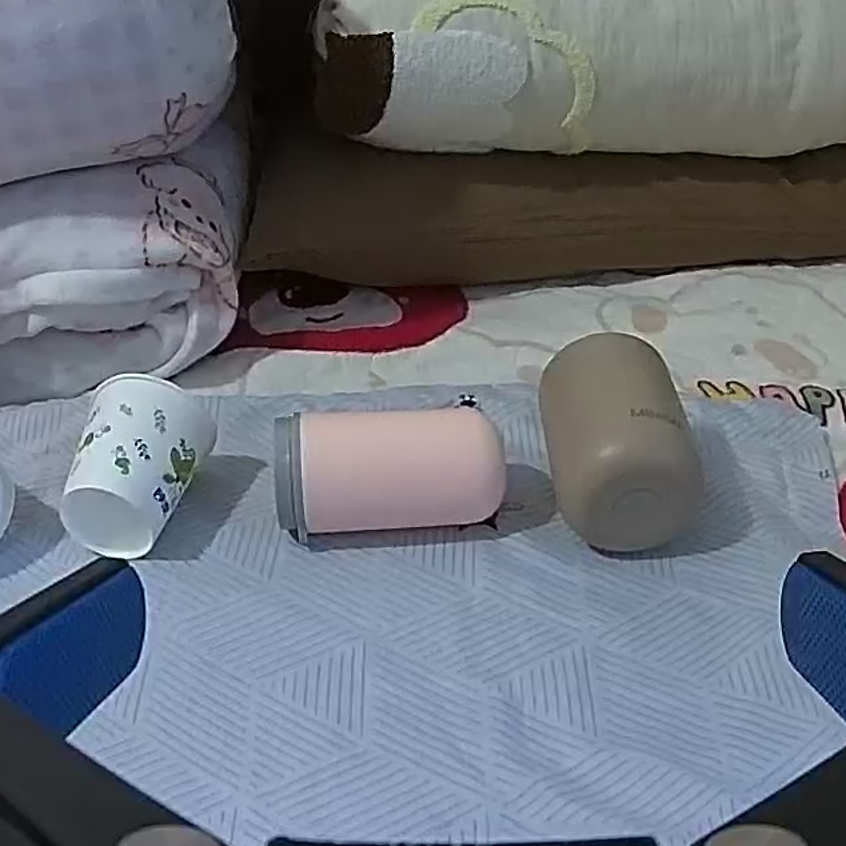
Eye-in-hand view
If the robot picked up the taupe cup at (619, 463), it would carry it to the white leaf-print paper cup at (135, 463) by moving it to the left in the frame.
Horizontal move in the image needed to bring the white leaf-print paper cup at (135, 463) to the pink cup at (392, 473): right.
